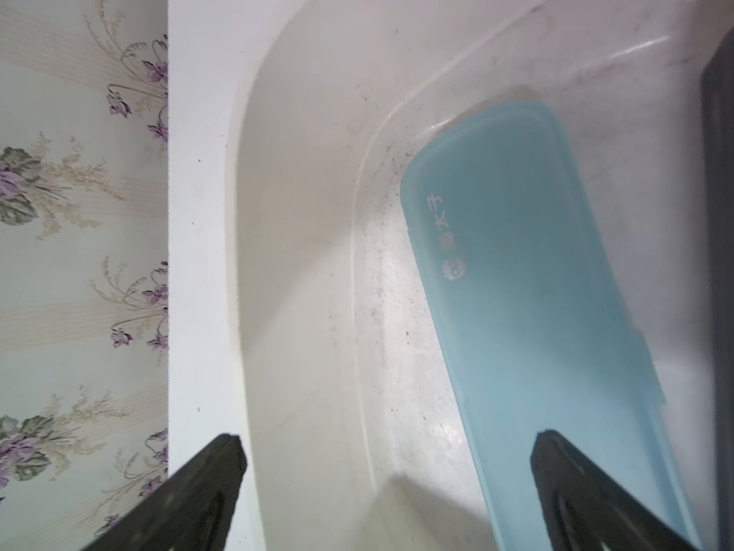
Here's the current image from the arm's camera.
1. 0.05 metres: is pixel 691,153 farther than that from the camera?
Yes.
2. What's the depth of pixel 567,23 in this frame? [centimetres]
Somewhere near 12.0 centimetres.
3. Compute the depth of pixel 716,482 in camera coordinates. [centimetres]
10.1 centimetres or so.
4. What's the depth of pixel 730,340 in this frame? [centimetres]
The camera is 9.1 centimetres from pixel 730,340.
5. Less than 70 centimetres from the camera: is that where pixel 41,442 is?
Yes.
